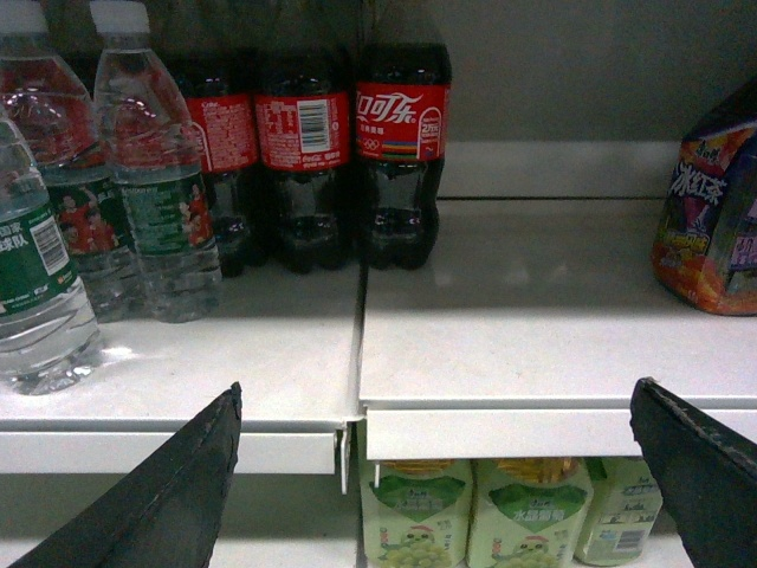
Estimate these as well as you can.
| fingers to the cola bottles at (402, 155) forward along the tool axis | 31 cm |
